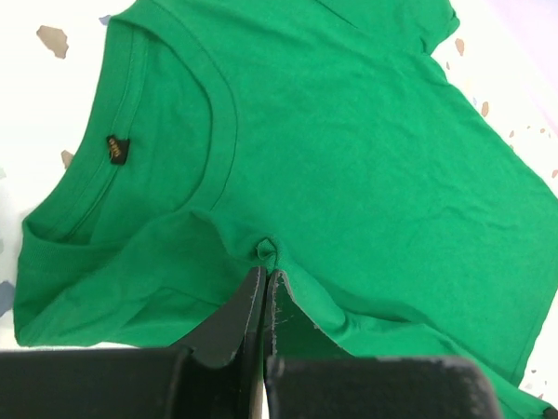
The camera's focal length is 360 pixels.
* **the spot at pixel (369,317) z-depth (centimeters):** 34.8
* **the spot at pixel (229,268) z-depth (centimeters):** 26.5
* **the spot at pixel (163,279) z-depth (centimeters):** 24.8
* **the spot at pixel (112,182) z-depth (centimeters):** 23.9
